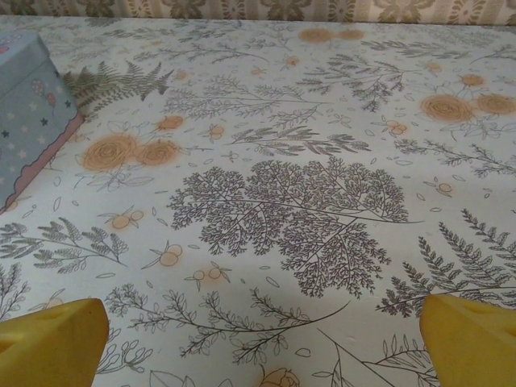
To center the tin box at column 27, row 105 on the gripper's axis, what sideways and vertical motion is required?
0.171 m to the left, 0.034 m up
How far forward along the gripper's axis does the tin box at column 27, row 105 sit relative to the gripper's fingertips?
0.167 m
